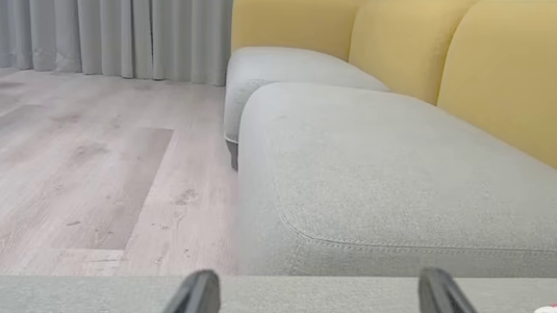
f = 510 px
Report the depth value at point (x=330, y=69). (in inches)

80.7 inches

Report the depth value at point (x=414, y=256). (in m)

0.552 meters

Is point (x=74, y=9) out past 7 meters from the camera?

nope

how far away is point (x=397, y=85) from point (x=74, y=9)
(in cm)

239.6 centimeters

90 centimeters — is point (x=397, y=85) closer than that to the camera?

nope

